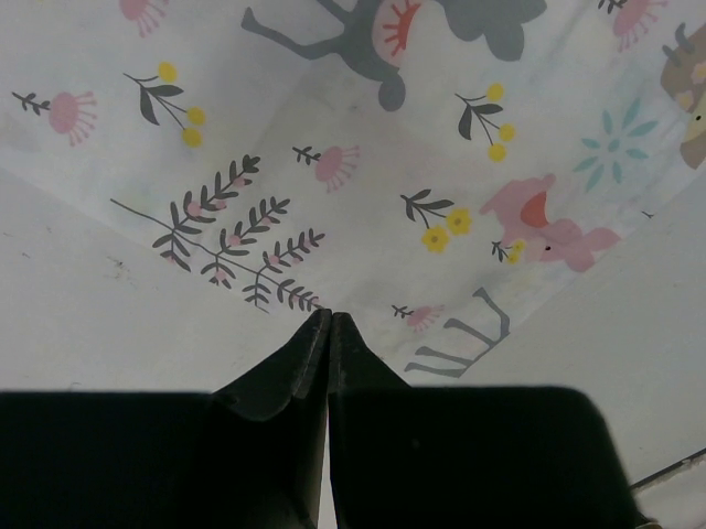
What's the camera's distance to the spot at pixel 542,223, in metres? 0.214
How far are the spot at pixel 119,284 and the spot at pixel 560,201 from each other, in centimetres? 22.3
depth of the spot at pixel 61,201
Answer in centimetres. 19.2
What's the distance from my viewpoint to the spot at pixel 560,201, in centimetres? 20.8
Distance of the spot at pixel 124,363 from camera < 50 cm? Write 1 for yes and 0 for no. 1
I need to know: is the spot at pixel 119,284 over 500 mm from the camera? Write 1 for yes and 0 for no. 0
